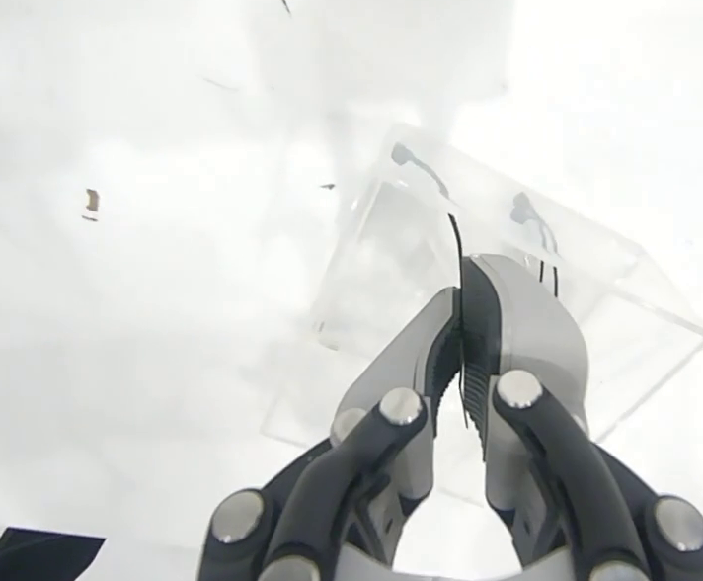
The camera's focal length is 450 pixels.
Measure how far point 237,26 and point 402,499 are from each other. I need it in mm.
Just about 120 mm.
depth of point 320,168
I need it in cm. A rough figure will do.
Close to 14 cm.
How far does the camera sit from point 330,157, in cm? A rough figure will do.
13 cm.
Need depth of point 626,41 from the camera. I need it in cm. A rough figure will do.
I'd estimate 10 cm.
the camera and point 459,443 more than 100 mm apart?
Yes
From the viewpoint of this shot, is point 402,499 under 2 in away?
No
